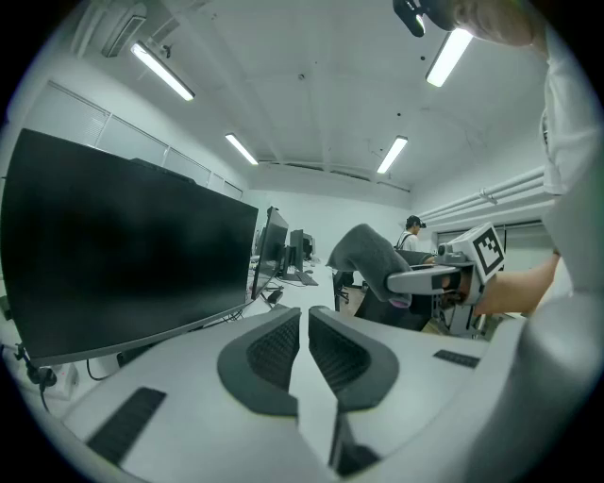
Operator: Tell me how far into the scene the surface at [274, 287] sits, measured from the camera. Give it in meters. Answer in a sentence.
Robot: The distance between the lens and the surface at [274, 287] is 0.96 m.
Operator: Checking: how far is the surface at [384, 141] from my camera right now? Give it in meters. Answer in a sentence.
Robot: Along the camera's viewing axis, the surface at [384, 141] is 2.52 m out.
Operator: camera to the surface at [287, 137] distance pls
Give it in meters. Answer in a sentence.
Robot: The camera depth at the surface at [287, 137] is 3.15 m.
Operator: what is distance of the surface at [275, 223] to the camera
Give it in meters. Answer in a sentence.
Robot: The picture puts the surface at [275, 223] at a depth of 0.63 m.
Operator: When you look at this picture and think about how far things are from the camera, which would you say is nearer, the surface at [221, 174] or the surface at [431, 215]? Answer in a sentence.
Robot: Of the surface at [221, 174] and the surface at [431, 215], the shallower in depth is the surface at [431, 215].
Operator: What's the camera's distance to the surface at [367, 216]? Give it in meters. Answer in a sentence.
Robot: The camera depth at the surface at [367, 216] is 4.13 m.
